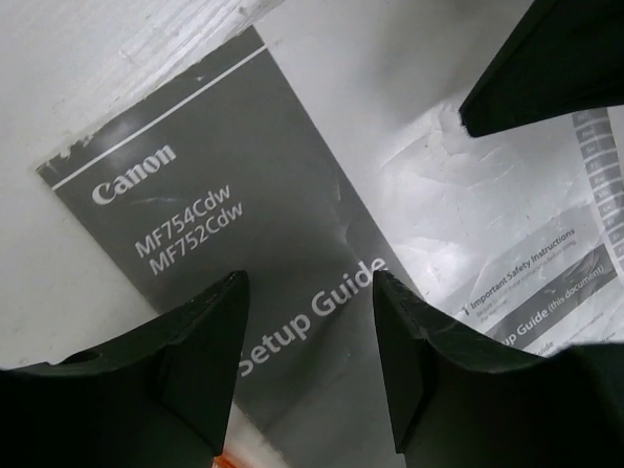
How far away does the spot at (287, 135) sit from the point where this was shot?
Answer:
15.8cm
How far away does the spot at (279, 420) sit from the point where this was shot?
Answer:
16.7cm
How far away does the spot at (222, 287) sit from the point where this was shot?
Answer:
12.5cm
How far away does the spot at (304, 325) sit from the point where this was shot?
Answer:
16.7cm
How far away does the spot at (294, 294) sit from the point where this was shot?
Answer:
16.3cm
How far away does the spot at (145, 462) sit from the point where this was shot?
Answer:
7.2cm
